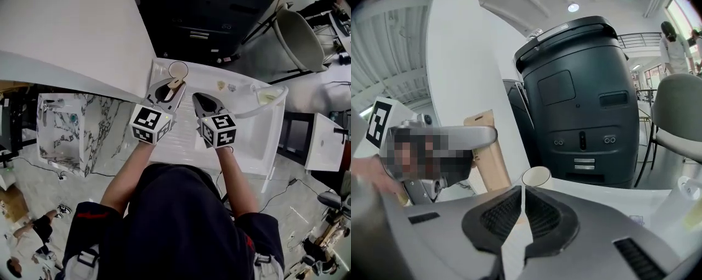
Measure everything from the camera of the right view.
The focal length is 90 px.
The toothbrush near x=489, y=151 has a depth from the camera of 12 cm.
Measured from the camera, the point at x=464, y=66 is 20 cm away.
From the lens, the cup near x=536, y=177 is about 24 cm away.
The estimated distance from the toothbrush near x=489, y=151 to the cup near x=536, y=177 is 17 cm.
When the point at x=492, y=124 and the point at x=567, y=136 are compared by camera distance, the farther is the point at x=567, y=136.
